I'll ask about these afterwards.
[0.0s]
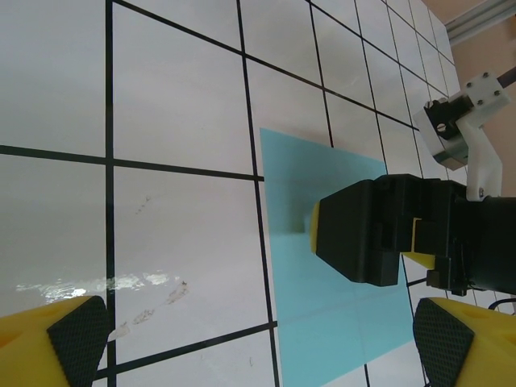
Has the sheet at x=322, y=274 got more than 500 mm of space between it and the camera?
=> no
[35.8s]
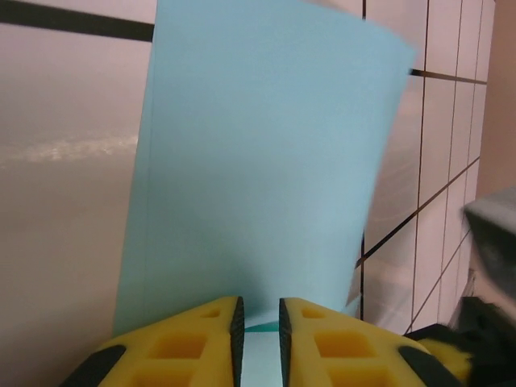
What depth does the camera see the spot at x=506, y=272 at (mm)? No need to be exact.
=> 121 mm
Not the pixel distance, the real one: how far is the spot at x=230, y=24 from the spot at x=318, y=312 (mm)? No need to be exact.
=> 80 mm
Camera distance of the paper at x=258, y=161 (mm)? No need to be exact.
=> 102 mm
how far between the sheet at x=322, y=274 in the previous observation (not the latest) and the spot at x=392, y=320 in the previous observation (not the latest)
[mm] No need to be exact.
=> 111 mm
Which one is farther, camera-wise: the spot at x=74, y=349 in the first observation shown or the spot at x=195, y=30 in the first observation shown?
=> the spot at x=195, y=30 in the first observation shown
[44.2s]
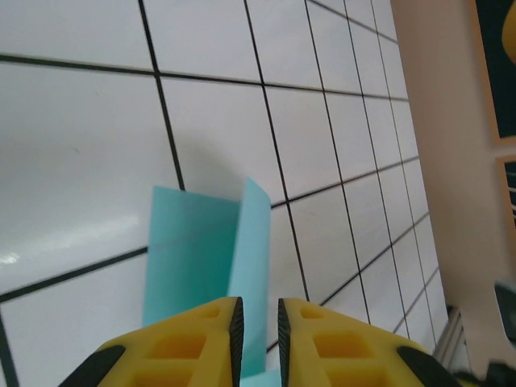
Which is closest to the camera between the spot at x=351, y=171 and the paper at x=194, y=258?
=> the paper at x=194, y=258
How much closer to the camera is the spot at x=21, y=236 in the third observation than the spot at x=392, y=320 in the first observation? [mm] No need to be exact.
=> 171 mm
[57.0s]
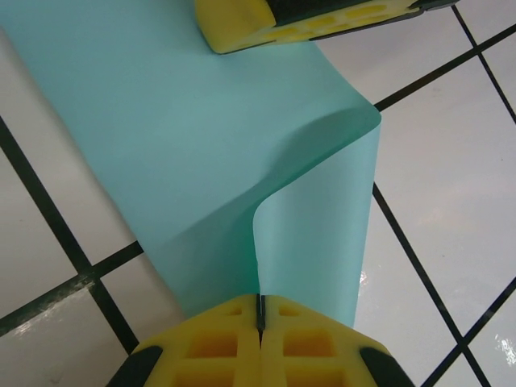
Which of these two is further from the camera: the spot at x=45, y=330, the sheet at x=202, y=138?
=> the sheet at x=202, y=138
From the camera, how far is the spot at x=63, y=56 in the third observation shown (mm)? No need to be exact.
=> 156 mm
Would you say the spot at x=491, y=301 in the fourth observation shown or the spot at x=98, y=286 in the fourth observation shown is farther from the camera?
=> the spot at x=491, y=301 in the fourth observation shown
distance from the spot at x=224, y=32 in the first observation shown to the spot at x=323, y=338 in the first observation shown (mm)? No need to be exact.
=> 243 mm
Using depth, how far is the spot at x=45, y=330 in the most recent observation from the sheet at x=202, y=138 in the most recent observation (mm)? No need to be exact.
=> 70 mm
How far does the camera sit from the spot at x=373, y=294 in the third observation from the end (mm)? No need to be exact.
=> 193 mm
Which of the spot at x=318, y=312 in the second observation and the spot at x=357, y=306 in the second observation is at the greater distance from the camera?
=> the spot at x=357, y=306 in the second observation
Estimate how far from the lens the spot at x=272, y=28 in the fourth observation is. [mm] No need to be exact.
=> 80 mm
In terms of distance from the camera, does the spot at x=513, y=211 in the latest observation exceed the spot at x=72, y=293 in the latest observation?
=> yes
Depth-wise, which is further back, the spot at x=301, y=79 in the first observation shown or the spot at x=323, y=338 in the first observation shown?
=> the spot at x=301, y=79 in the first observation shown
